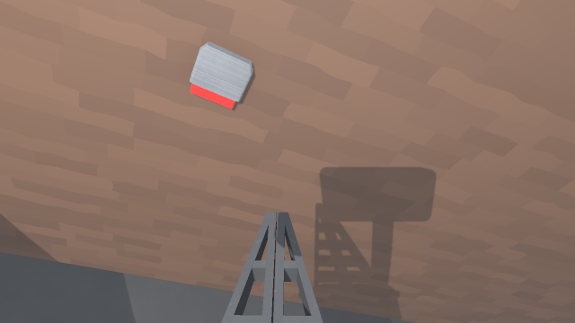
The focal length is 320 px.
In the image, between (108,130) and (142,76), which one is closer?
(142,76)

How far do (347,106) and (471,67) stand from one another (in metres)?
0.090

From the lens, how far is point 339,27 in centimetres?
20.9

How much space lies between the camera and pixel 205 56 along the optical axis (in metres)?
0.215

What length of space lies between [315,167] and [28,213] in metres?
0.316

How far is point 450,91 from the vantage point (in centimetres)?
24.1

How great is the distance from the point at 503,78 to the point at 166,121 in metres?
0.259

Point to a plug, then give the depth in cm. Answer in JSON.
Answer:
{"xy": [220, 74], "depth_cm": 22.4}

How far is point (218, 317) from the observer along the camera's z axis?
0.606 meters

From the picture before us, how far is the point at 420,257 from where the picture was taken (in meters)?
0.408

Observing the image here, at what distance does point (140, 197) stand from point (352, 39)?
25.5cm

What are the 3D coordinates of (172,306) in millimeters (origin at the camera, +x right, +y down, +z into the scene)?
(-212, 266, 588)

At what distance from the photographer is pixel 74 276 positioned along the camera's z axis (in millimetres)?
562

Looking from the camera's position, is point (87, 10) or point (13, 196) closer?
point (87, 10)

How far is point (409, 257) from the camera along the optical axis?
0.409 m

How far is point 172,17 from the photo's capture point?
0.205 m

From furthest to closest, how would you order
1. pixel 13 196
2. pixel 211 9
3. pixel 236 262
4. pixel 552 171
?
pixel 236 262, pixel 13 196, pixel 552 171, pixel 211 9

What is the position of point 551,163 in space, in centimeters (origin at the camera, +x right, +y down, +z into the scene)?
(24.1, 0.2, 29.3)
